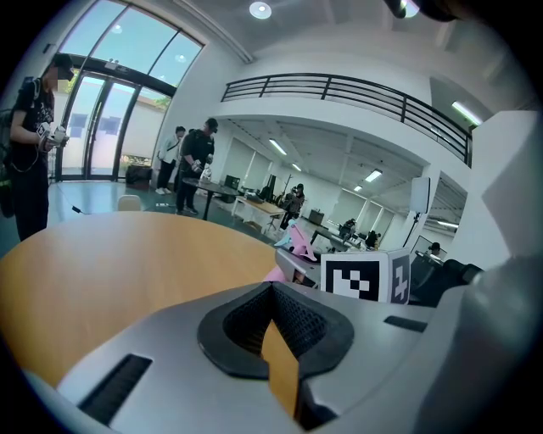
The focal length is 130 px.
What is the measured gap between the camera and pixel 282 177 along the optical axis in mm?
5544

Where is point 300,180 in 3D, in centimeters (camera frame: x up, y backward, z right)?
(173.2, -551.9, 134.6)

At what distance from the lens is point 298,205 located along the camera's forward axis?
363.6cm

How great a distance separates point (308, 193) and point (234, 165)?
334.7cm

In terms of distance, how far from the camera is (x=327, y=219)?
518.9 cm

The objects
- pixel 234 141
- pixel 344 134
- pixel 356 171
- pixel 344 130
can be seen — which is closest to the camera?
pixel 344 130

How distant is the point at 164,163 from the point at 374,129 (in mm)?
3974

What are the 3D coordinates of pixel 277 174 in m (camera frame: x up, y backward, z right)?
(2.048, -5.574, 0.285)

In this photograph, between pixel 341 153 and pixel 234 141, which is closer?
pixel 341 153

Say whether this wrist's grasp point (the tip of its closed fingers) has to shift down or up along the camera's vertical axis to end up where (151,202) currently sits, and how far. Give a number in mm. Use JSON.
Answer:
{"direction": "up", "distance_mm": 388}

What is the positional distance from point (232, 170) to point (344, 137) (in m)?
4.067

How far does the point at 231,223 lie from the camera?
2.623m

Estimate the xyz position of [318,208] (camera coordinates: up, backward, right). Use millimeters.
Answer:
(495, -5318, 2065)

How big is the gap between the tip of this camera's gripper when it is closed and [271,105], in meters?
3.103

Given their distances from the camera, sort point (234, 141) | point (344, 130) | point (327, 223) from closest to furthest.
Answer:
1. point (344, 130)
2. point (234, 141)
3. point (327, 223)

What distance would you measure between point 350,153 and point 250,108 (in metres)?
2.623

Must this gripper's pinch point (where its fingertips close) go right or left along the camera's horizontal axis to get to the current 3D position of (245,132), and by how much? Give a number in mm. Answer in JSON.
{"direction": "left", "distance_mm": 970}

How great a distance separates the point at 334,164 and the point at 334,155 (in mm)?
765

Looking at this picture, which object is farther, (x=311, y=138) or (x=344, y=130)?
(x=311, y=138)

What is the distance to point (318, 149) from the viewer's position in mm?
3454

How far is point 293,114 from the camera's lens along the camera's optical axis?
1.936 metres

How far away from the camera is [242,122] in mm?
3448

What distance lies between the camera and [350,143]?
2.214 metres

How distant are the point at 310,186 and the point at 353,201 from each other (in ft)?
6.275

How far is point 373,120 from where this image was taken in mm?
1360

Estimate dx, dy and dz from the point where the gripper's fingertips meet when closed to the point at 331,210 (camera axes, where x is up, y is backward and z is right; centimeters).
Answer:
(43.0, -498.3, 254.4)
